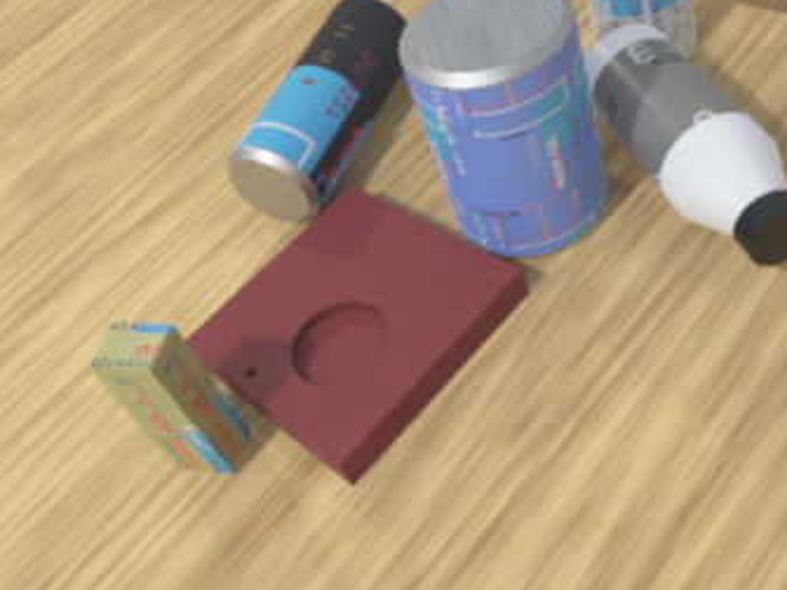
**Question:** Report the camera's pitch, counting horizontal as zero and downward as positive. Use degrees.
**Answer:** 47

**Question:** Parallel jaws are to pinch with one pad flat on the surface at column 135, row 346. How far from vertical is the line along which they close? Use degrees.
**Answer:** 0

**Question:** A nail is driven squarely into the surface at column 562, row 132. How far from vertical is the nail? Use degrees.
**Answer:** 90

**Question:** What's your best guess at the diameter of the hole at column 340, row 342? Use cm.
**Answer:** 4.6

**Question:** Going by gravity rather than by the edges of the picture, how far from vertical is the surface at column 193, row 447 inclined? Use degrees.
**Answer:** 0

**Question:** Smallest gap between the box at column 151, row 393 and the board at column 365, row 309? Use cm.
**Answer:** 0.8

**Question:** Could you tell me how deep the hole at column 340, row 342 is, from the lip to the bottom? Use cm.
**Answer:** 0.6

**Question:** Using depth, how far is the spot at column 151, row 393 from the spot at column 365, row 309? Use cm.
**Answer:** 10.7

